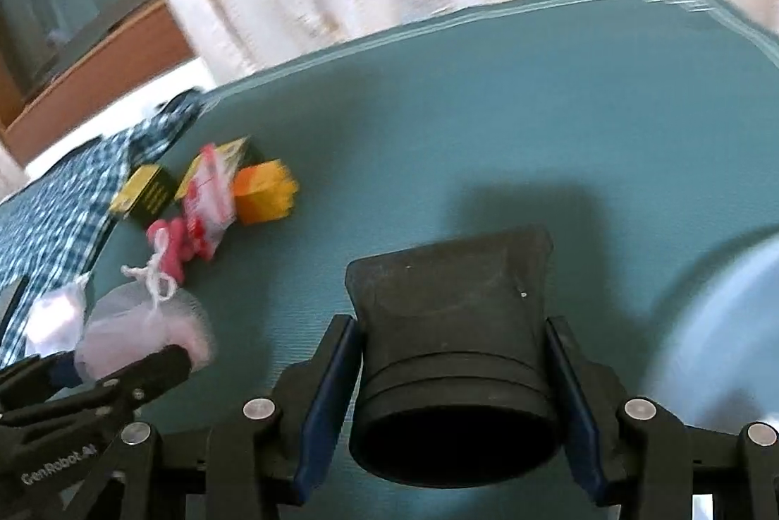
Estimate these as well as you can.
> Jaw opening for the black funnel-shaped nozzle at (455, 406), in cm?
Somewhere near 4.3 cm.
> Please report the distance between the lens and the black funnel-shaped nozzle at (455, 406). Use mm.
83 mm or so.
